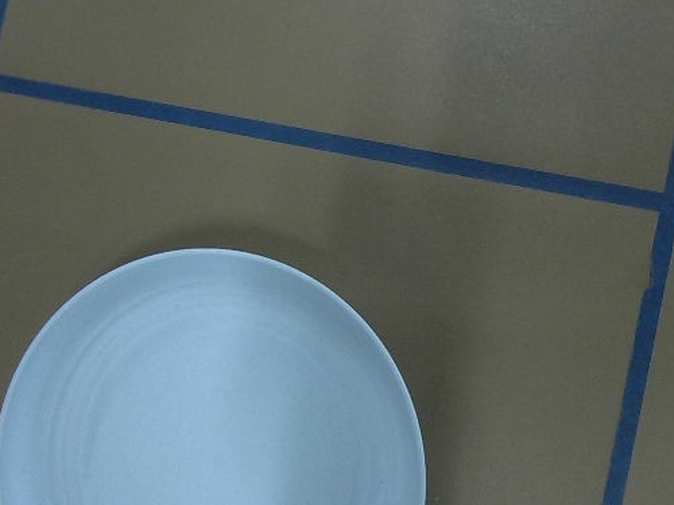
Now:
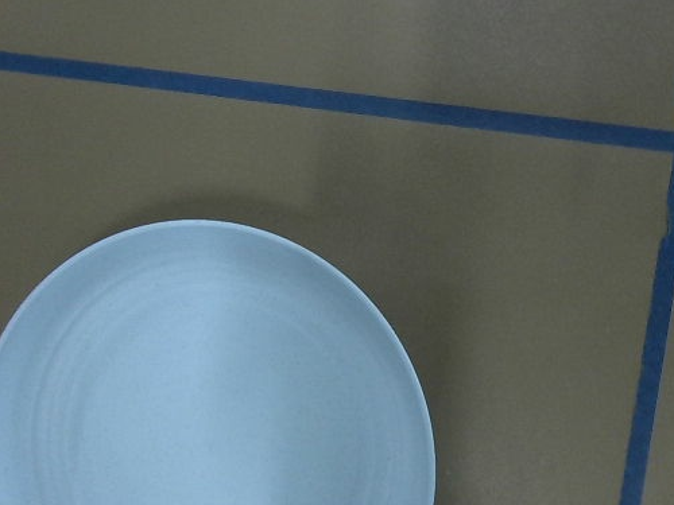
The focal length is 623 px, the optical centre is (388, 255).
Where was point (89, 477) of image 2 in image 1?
[100, 484]
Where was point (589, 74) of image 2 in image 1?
[585, 136]
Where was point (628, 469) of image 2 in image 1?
[606, 503]
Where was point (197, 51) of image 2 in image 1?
[227, 94]
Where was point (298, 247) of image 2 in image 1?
[310, 279]
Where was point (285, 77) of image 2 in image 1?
[306, 122]
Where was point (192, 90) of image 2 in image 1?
[220, 129]
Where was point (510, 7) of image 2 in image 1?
[515, 71]
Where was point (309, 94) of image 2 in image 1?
[328, 139]
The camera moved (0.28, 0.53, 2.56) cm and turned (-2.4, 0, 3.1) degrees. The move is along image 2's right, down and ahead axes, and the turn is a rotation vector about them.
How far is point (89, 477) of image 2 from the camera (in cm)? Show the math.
Match in image 1: (100, 484)
Lens distortion: small
With the camera's turn undone = (100, 484) rotated by (2.4, 0, -3.1) degrees = (116, 470)
Parallax in x = 116 - 89 = 27 px
Pixels from centre = 116 - 388 = -272 px
Depth = (focal length * move right - pixels from centre * move ahead) / parallax = (623 * 0.28 - (-272) * 2.56) / 27 = (174.44 - (-696.32)) / 27 = 870.76 / 27 = 32.3 cm
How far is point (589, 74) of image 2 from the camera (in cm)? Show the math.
Match in image 1: (585, 136)
Lens distortion: small
With the camera's turn undone = (585, 136) rotated by (2.4, 0, -3.1) degrees = (579, 98)
Parallax in y = 98 - 74 = 24 px
Pixels from centre = 98 - 255 = -157 px
Depth = (focal length * move down - pixels from centre * move ahead) / parallax = (623 * 0.53 - (-157) * 2.56) / 24 = (330.19 - (-401.92)) / 24 = 732.11 / 24 = 30.5 cm
